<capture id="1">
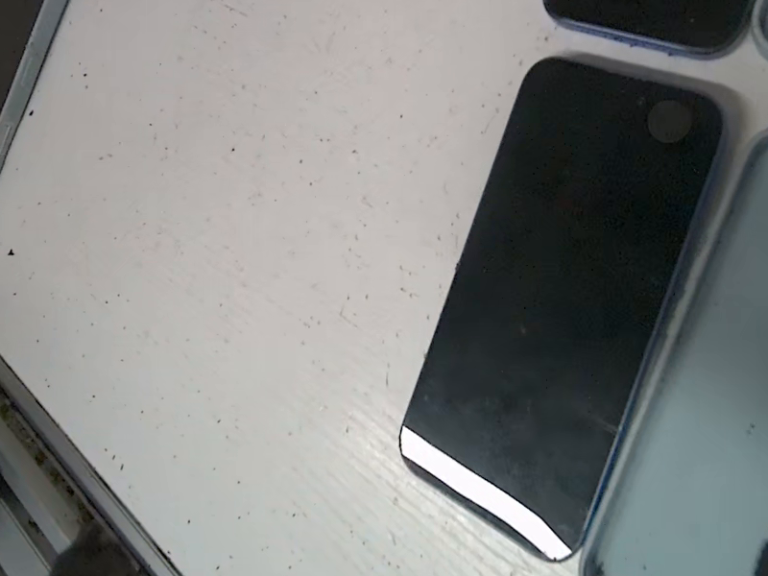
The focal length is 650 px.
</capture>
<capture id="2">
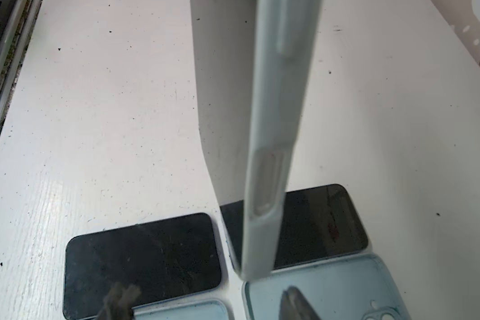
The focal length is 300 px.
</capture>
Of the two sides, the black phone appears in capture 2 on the left.
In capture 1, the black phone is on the right.
